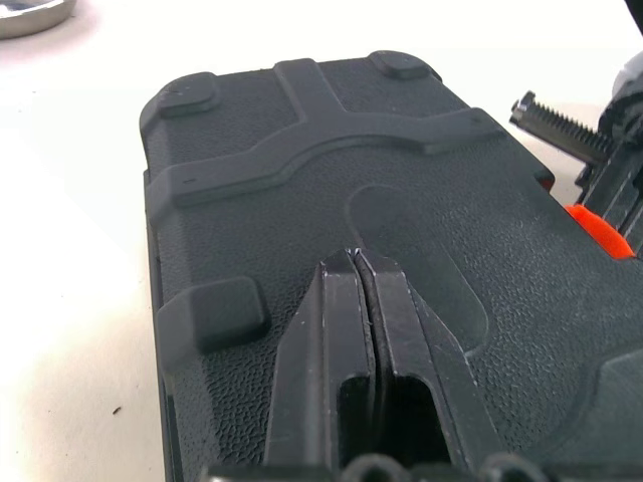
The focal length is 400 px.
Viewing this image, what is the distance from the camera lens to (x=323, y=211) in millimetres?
123

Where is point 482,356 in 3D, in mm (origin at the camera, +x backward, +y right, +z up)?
(-96, 39, -28)

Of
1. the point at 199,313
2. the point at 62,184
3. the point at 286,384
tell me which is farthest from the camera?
the point at 62,184

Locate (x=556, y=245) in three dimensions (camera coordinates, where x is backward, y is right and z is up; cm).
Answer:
(-12.0, 7.1, -0.1)

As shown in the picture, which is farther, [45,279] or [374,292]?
[45,279]

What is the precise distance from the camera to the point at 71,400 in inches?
5.02

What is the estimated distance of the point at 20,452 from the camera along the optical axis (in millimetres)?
117

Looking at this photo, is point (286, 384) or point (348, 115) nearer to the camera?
point (286, 384)

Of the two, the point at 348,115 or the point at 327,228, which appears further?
the point at 348,115

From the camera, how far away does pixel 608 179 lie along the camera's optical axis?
15.6cm

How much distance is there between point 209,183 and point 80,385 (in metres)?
0.081

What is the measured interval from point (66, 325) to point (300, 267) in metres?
0.099

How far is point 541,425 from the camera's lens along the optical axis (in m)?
0.087

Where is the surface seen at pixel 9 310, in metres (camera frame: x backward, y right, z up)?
(-0.148, -0.119, -0.026)

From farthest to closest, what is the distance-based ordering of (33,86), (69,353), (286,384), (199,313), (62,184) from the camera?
(33,86) → (62,184) → (69,353) → (199,313) → (286,384)

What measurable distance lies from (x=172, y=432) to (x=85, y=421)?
44 millimetres

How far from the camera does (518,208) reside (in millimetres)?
130

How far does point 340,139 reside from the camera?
14.9 centimetres

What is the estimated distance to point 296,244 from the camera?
0.374 ft

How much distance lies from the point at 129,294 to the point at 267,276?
0.257 feet

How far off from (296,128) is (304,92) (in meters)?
0.025

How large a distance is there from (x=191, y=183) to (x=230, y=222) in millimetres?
22

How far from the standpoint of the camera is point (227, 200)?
0.124 meters
